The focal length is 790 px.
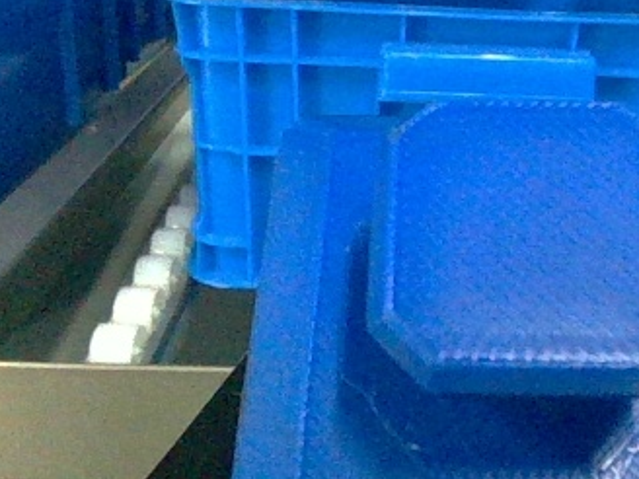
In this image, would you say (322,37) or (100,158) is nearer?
(322,37)

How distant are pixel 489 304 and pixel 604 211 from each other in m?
0.014

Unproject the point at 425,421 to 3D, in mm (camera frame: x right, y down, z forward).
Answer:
(8, 14, 61)

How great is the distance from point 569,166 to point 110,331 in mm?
389

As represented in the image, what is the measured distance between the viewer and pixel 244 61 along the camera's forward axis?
380mm

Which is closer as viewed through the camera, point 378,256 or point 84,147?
point 378,256

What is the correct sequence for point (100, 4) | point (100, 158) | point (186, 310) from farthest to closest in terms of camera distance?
point (100, 4)
point (100, 158)
point (186, 310)

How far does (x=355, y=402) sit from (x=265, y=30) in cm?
33.3

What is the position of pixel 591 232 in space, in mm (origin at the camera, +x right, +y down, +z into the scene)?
(22, 0, 61)

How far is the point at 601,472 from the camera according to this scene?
59 mm

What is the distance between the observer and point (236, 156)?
412 mm

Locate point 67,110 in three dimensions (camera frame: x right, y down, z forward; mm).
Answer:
(-206, -108, 669)

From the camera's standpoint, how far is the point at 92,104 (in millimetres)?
718

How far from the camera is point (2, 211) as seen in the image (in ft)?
1.652

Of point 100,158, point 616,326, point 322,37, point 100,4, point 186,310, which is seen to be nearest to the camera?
point 616,326

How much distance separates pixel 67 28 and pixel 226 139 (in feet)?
0.993

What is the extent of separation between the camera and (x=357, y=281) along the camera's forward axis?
0.065 meters

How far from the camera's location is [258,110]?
0.398 metres

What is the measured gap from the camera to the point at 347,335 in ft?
0.208

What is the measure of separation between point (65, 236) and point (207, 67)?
0.178 m

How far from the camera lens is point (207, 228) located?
1.436 ft

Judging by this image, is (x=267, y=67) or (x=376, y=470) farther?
(x=267, y=67)
